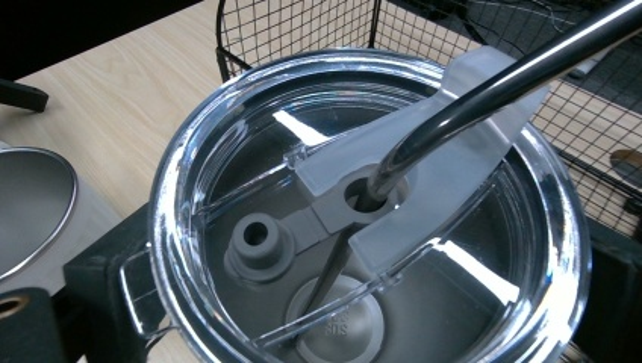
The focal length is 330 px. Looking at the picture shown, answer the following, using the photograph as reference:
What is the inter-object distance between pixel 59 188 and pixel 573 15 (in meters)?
2.095

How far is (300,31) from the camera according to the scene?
43.7 cm

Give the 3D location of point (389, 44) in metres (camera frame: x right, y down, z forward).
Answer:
(0.090, -0.177, 0.424)

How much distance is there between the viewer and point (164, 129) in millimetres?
331

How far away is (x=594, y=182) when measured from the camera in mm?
301

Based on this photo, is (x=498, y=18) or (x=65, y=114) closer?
(x=65, y=114)

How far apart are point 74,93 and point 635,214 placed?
564 millimetres

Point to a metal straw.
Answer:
(489, 97)

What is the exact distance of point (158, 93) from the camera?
0.362 metres

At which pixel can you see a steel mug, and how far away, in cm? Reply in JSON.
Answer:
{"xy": [29, 204], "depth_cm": 19.9}

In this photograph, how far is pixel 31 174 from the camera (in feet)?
0.629

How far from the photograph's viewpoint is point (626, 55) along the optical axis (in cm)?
142.6

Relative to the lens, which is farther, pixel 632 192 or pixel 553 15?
pixel 553 15

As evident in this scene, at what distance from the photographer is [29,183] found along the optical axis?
0.194 metres

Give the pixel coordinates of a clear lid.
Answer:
(250, 152)

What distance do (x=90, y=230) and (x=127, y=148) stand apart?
16.3 centimetres

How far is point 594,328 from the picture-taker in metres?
0.063

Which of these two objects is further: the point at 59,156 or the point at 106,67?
the point at 106,67

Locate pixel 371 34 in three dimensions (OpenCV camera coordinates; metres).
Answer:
(0.061, -0.174, 0.388)

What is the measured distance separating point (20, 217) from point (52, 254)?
6.9cm
